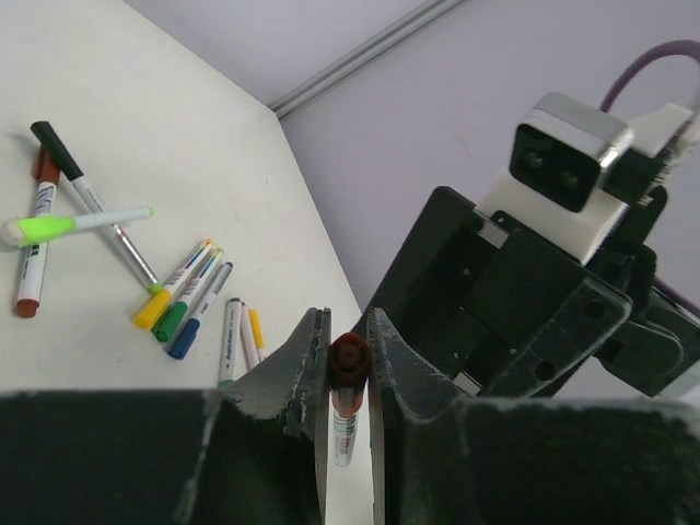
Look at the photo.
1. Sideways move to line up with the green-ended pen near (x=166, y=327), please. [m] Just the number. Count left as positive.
0.141
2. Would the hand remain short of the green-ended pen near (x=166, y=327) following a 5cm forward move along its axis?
Yes
